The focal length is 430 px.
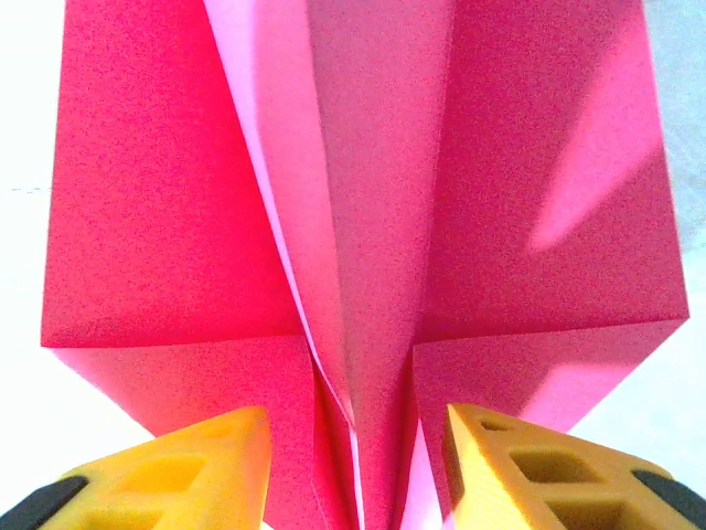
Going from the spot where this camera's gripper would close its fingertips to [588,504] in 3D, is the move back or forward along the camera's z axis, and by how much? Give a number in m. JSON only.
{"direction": "back", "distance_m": 0.034}

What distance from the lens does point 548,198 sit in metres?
0.077

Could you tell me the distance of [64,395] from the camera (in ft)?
0.403

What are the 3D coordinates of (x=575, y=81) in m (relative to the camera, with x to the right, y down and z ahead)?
(0.038, -0.031, 0.071)

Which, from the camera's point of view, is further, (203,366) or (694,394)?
(694,394)

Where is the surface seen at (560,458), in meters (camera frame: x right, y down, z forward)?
(0.035, 0.031, 0.070)

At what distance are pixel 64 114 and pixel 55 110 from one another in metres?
0.033

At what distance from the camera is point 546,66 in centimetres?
7.2

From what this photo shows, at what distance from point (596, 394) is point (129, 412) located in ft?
0.306

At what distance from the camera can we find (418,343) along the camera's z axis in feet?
0.288

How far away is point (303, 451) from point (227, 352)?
2.6cm

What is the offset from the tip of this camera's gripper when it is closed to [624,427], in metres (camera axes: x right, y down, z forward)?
(0.073, 0.008, 0.022)

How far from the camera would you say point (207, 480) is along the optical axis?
6.3cm

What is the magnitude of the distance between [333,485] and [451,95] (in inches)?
3.22

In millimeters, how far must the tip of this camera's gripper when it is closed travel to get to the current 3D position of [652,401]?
81

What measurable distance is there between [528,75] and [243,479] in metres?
0.085

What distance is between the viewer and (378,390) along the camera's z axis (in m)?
0.078

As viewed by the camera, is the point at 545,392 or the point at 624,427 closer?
the point at 545,392

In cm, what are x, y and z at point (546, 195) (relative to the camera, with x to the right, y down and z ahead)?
(3.5, -1.3, 7.7)

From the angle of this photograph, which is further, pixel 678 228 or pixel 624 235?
pixel 678 228

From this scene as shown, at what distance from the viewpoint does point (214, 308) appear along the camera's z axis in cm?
8.8

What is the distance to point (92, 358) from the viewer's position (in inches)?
3.22

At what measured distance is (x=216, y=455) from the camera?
0.232 feet

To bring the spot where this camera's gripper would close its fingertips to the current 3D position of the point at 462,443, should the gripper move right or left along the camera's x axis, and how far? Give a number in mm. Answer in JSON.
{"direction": "right", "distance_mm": 19}
